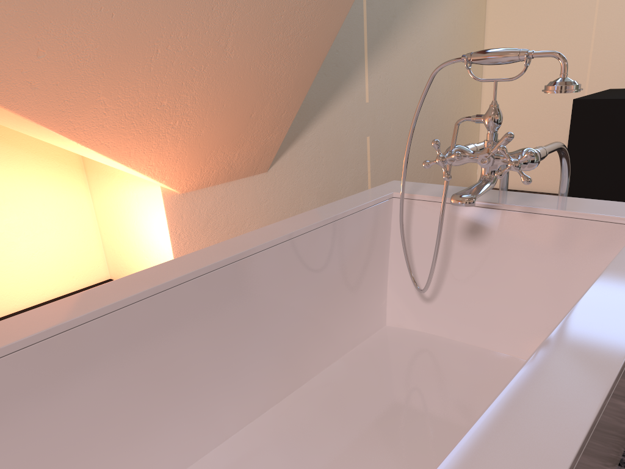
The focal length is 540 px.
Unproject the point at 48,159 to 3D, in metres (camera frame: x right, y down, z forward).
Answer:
(-1.11, -0.41, 2.27)

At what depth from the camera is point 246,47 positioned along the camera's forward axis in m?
1.76

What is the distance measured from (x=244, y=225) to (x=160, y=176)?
571 mm

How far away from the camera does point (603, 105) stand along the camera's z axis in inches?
107

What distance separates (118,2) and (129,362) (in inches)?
35.6

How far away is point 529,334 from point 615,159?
187 centimetres

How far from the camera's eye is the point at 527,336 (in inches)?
52.9

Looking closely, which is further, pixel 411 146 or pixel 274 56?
pixel 411 146

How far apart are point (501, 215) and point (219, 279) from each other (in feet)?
2.41

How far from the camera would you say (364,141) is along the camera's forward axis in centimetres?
309

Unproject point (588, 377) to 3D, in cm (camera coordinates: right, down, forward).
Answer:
(31, 14, 62)

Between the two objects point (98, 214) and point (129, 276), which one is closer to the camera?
point (129, 276)

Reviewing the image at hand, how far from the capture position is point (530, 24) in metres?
3.84

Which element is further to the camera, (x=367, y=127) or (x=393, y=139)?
(x=393, y=139)

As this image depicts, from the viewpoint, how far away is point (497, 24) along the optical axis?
398 centimetres

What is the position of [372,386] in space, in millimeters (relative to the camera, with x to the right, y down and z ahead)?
(142, 308, 1275)

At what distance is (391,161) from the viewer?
3.36 meters

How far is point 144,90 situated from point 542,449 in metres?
1.46

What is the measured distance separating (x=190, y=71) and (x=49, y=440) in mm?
1185

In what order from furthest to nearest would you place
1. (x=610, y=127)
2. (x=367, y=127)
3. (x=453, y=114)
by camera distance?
(x=453, y=114) > (x=367, y=127) > (x=610, y=127)

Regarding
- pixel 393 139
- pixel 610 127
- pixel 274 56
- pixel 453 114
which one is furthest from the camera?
pixel 453 114

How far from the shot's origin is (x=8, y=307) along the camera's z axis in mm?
2267

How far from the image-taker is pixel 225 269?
108 centimetres
